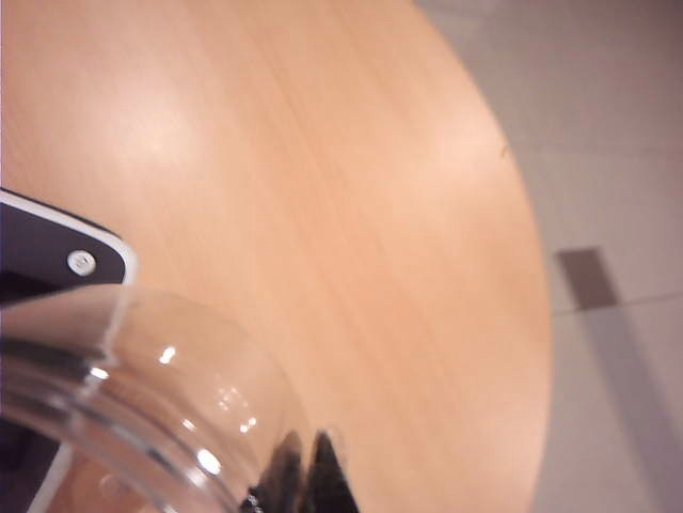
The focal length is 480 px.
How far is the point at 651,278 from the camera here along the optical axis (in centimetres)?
165.1

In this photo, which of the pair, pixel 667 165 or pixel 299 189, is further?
pixel 667 165

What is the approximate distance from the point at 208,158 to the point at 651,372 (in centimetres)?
156.6

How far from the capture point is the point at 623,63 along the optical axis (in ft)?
7.245

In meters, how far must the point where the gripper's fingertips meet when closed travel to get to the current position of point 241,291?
0.243

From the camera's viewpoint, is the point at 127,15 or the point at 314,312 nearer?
the point at 314,312

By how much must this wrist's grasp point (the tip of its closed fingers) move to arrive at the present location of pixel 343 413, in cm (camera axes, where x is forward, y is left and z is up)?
(22.7, -0.6, -6.8)

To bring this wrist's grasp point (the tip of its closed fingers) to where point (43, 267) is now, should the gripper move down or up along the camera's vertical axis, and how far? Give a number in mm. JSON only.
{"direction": "up", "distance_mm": 31}

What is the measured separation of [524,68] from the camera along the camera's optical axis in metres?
1.878

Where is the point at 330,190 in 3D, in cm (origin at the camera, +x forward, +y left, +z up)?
(39.2, 1.4, 5.2)

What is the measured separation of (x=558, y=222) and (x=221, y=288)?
4.860ft

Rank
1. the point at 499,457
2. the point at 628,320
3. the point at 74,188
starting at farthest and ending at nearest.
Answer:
1. the point at 628,320
2. the point at 499,457
3. the point at 74,188

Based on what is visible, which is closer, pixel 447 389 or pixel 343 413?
pixel 343 413

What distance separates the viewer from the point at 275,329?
0.328 meters

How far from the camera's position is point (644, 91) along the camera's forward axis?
217.0 cm

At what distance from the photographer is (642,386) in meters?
1.435

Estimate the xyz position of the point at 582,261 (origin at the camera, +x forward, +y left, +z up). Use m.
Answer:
(1.553, -0.747, -0.020)

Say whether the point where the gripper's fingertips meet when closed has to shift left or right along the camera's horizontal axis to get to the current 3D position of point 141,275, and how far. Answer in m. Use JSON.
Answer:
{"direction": "left", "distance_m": 0.122}

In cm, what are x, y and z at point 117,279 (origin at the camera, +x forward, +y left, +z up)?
(26.1, 12.3, -1.3)

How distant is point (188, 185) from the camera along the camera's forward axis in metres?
0.347

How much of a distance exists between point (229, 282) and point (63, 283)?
0.104m

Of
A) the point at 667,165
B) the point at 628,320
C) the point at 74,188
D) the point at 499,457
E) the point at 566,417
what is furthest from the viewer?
the point at 667,165

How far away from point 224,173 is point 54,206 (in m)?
0.112

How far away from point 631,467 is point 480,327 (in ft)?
4.034

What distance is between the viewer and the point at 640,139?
6.524 ft

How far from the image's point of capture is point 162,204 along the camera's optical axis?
0.334 metres

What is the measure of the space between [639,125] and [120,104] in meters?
2.224
